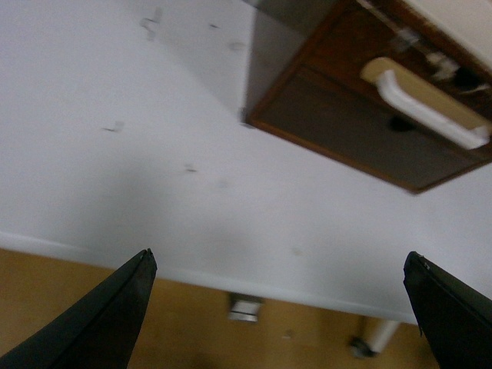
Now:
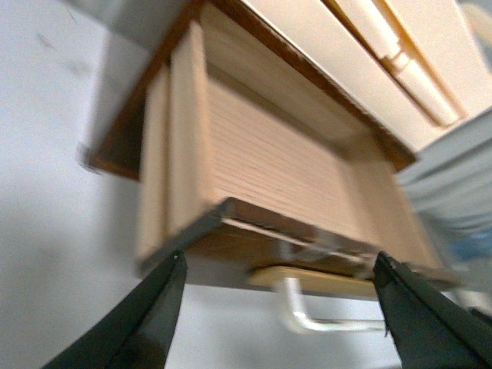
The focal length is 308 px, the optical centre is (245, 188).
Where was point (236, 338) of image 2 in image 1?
[340, 285]
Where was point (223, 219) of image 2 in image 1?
moved
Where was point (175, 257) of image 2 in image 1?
on the gripper
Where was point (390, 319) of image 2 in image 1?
on the gripper
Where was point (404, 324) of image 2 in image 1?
on the gripper
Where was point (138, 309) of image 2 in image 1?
on the gripper
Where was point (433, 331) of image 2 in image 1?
on the gripper
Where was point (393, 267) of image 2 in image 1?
on the gripper
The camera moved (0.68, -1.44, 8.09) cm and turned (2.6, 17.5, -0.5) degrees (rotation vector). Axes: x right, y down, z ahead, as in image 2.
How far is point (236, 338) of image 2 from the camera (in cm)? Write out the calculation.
Same point in image 1: (340, 285)
Lens distortion: small
With the camera's turn undone = (340, 285) rotated by (-2.6, -17.5, 0.5) degrees = (243, 296)
Parallax in y = 296 - 338 = -42 px
Pixels from centre = 296 - 188 = 108 px
Depth = (focal length * move down - pixels from centre * move ahead) / parallax = (308 * (-1.44) - 108 * 8.09) / (-42) = (-443.52 - 873.72) / (-42) = -1317.24 / (-42) = 31.4 cm
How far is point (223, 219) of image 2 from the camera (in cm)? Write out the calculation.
Same point in image 1: it moved, so can't triangulate
Depth ~ 13.1 cm
